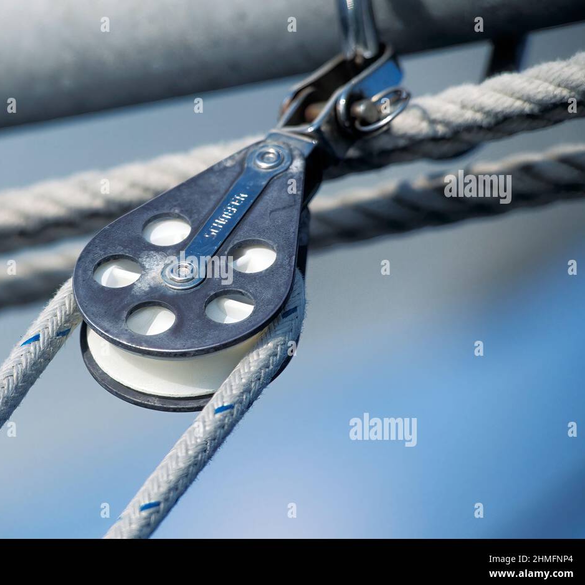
[INFO] the stainless steel pulley cheek plate at pixel column 214, row 232 distance to camera: 35.3 centimetres.
